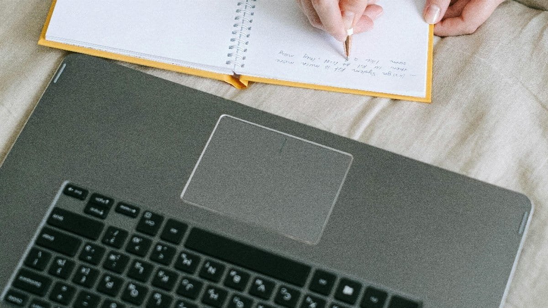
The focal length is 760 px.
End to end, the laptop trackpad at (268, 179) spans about 0.108 m.
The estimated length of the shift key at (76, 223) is 0.040 m.
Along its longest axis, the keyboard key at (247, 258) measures 0.090 m.
